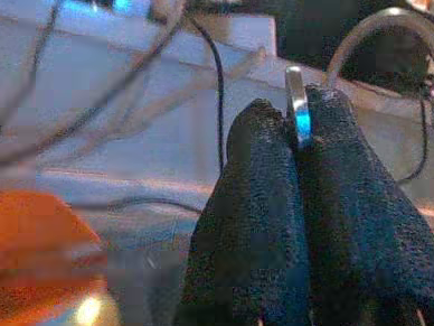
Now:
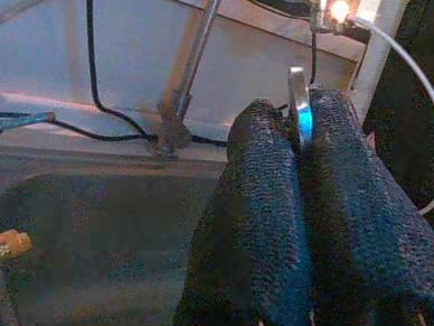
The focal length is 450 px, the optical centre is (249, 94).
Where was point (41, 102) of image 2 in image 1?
[174, 188]
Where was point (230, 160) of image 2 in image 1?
on the gripper
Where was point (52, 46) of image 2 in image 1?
[184, 138]
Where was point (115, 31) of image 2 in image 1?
hidden
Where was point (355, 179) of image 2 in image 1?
on the gripper
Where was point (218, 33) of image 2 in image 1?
hidden
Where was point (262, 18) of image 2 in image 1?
[371, 99]
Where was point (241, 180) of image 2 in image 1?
on the gripper
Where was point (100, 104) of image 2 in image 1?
hidden
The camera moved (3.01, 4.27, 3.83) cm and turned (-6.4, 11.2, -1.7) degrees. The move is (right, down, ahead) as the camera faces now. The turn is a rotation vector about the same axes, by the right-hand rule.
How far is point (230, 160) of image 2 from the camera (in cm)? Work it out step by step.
Same point in image 1: it moves with the camera, so can't triangulate
Estimated depth ~ 7.5 cm
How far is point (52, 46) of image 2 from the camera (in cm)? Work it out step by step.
Same point in image 1: (184, 138)
Lens distortion: small
Without the rotation = (184, 138) rotated by (6.4, -11.2, 1.7) degrees = (90, 85)
Parallax in y = 85 - 46 = 39 px
Pixels from centre = 85 - 94 = -9 px
Depth = (focal length * move down - pixels from centre * move ahead) / parallax = (450 * 4.27 - (-9) * 3.83) / 39 = (1921.5 - (-34.47)) / 39 = 1955.97 / 39 = 50.2 cm
